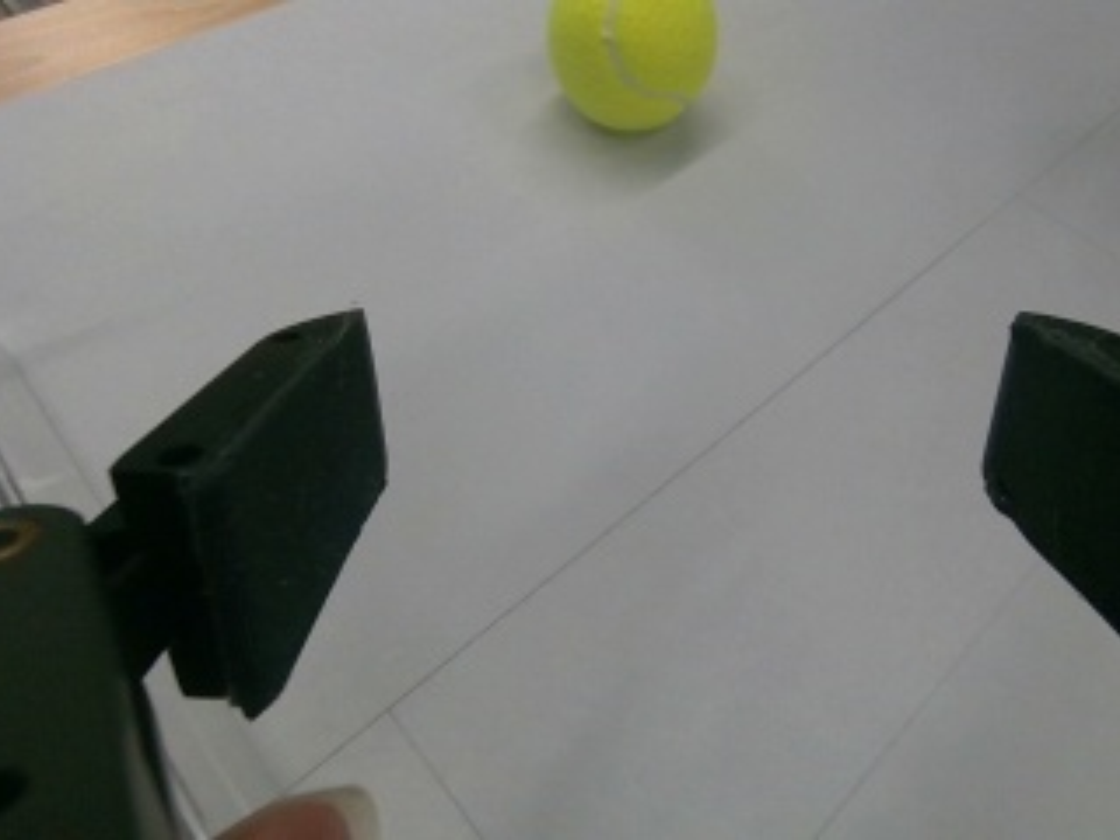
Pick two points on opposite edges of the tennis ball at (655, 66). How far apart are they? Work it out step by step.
Actual size ≈ 6.0 cm
Opposite edges: (554, 66), (712, 66)
Apparent size = 712 - 554 = 158 px
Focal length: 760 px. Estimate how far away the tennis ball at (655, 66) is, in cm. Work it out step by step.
Depth = focal length · actual size / apparent size = 760 · 6.0 / 158 = 28.9 cm
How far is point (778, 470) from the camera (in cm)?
23.7
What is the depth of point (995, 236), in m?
0.305
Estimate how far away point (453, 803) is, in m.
0.178
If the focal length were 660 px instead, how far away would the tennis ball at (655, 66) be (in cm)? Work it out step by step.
Depth = focal length · actual size / apparent size = 660 · 6.0 / 158 = 25.1 cm
